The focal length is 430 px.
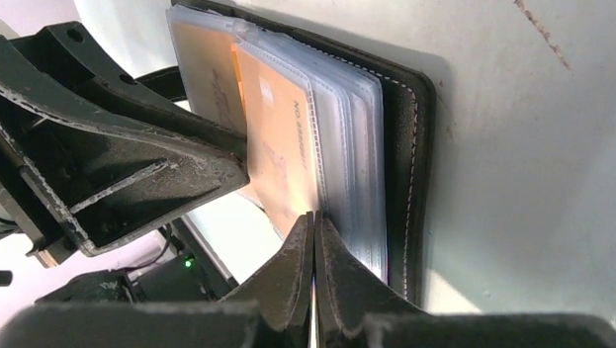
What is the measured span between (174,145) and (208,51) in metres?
0.042

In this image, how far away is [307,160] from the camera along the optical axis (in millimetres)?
135

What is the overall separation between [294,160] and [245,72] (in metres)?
0.038

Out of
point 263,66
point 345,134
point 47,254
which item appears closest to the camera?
point 345,134

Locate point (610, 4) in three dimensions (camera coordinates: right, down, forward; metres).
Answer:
(0.046, -0.026, 0.064)

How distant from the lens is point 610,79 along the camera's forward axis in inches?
2.66

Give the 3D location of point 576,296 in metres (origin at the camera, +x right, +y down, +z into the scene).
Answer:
(0.058, 0.026, 0.090)

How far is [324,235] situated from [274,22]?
77 mm

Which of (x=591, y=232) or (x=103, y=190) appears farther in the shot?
(x=103, y=190)

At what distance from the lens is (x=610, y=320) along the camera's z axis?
8.5 cm

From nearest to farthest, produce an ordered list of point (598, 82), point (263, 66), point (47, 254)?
1. point (598, 82)
2. point (263, 66)
3. point (47, 254)

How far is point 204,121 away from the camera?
191mm

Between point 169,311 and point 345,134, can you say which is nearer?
point 169,311

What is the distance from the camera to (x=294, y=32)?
0.137 meters

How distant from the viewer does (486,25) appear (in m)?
0.082

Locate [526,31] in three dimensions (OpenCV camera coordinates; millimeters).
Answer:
(40, -26, 76)

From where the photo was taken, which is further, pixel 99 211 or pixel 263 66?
pixel 99 211

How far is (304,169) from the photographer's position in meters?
0.139

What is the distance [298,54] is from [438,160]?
53 mm

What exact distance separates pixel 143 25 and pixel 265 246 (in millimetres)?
168

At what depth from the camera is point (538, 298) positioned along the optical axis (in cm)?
9.9

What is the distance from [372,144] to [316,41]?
0.038 m

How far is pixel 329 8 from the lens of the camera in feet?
0.392
